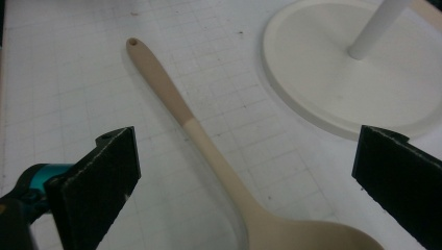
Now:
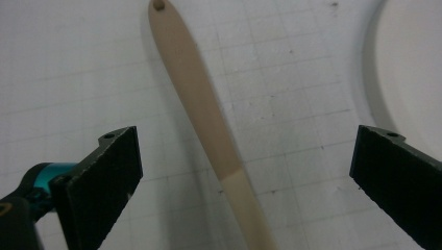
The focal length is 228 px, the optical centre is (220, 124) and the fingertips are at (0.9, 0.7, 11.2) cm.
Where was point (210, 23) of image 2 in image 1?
[166, 50]
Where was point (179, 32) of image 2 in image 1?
[148, 55]
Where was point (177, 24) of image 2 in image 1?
[146, 51]
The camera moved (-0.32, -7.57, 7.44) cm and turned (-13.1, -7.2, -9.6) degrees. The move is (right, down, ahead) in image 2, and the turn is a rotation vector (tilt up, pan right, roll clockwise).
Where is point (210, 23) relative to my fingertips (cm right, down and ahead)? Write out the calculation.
Same point in image 1: (166, 50)
Lens distortion: small
Without the rotation = (166, 50) rotated by (13.1, 7.2, 9.6) degrees = (210, -18)
Disparity in y = -18 − 23 = -41 px
Pixels from centre = -18 − 124 = -142 px
Depth = (focal length × move down − pixels from centre × move ahead) ÷ disparity = (228 × (-7.57) − (-142) × 7.44) ÷ (-41) = (-1725.96 − (-1056.48)) ÷ (-41) = -669.48 ÷ (-41) = 16.3 cm
Right of the camera = (x − centre x) × depth ÷ focal length = (210 − 220) × 16.3 ÷ 228 = -0.7 cm
Down from the camera = (y − centre y) × depth ÷ focal length = (23 − 124) × 16.3 ÷ 228 = -7.2 cm
Offset = (right, down, depth) − fingertips = (-0.7, -7.2, 16.3) − (0.9, 0.7, 11.2) = (-1.6, -7.9, 5.1) cm
Would the fingertips close on that exact spot? no
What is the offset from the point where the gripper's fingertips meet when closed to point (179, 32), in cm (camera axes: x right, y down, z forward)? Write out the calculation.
Same point in image 1: (148, 55)
Lens distortion: small
Without the rotation = (148, 55) rotated by (13.1, 7.2, 9.6) degrees = (190, -14)
Disparity in y = -14 − 32 = -46 px
Pixels from centre = -14 − 124 = -138 px
Depth = (focal length × move down − pixels from centre × move ahead) ÷ disparity = (228 × (-7.57) − (-138) × 7.44) ÷ (-46) = (-1725.96 − (-1026.72)) ÷ (-46) = -699.24 ÷ (-46) = 15.2 cm
Right of the camera = (x − centre x) × depth ÷ focal length = (179 − 220) × 15.2 ÷ 228 = -2.7 cm
Down from the camera = (y − centre y) × depth ÷ focal length = (32 − 124) × 15.2 ÷ 228 = -6.1 cm
Offset = (right, down, depth) − fingertips = (-2.7, -6.1, 15.2) − (0.9, 0.7, 11.2) = (-3.6, -6.8, 4.0) cm
Would the fingertips close on that exact spot? no
